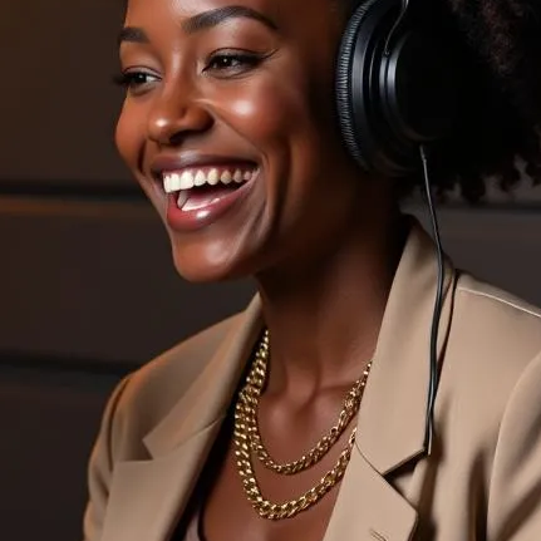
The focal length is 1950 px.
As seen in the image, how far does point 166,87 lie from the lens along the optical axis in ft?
4.33

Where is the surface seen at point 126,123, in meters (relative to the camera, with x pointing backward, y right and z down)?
(-1.36, -0.10, -0.10)

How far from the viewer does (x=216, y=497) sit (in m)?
1.44

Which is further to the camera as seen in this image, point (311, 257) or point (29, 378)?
point (29, 378)

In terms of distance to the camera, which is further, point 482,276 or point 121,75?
point 482,276

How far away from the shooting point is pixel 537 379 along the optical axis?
1.23 metres

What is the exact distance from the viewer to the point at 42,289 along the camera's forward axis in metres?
2.58

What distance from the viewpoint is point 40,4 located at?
2.56m

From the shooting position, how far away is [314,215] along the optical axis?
133 centimetres

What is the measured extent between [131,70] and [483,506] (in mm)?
388

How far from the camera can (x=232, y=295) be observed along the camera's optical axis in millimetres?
2376

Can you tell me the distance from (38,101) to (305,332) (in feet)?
4.00

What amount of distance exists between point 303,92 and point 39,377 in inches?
53.6

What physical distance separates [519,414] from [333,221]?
0.67 feet

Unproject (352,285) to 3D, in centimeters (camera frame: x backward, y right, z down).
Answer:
(-140, 6, 1)

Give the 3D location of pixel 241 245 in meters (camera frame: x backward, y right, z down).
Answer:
(-1.31, -0.02, -0.02)

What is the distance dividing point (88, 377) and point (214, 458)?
3.65 feet

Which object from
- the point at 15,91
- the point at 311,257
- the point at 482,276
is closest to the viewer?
the point at 311,257

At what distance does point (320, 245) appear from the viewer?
137 centimetres

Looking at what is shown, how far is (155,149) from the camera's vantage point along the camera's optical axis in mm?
1333

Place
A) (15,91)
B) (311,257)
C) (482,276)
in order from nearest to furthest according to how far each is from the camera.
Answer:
(311,257) → (482,276) → (15,91)

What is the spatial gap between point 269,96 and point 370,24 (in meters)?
0.08
